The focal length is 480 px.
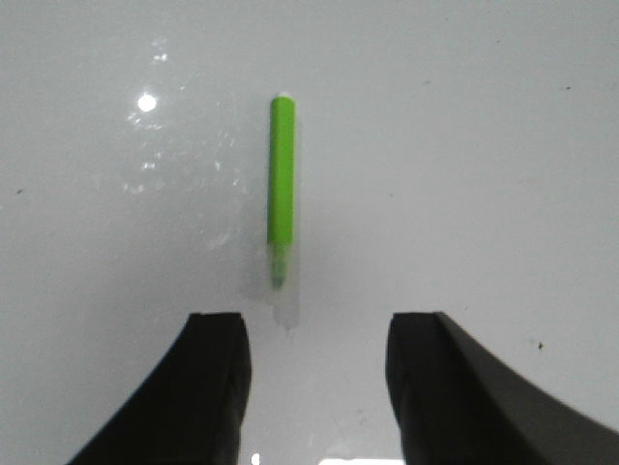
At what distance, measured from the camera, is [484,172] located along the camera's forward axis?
0.309 meters

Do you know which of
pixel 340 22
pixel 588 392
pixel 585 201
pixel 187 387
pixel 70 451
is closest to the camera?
pixel 187 387

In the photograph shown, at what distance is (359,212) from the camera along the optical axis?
29.8 cm

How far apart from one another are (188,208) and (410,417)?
23.0cm

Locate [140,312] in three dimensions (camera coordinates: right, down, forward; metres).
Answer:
(-0.096, 0.052, 0.276)

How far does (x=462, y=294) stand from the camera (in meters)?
0.288

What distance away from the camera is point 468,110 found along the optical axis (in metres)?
0.321

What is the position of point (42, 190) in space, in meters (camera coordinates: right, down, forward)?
(-0.161, -0.019, 0.292)

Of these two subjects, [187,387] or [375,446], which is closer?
[187,387]

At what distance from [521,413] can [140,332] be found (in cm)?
24.0

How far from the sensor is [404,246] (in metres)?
0.294

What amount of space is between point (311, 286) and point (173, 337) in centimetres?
8.5

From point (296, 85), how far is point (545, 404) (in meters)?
0.275

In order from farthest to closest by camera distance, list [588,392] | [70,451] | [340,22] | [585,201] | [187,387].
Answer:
[340,22] > [585,201] > [588,392] > [70,451] > [187,387]

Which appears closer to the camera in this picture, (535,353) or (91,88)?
(535,353)

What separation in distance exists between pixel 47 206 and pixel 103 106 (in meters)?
0.073

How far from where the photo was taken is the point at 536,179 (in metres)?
0.310

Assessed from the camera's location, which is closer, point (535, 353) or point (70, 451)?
point (70, 451)

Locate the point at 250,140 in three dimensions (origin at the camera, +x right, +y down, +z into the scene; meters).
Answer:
(-0.036, -0.052, 0.307)

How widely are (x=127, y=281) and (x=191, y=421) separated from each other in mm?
222

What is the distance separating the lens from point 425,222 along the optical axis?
11.77 inches

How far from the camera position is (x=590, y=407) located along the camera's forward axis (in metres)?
0.275

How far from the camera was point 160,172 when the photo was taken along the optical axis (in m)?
0.298
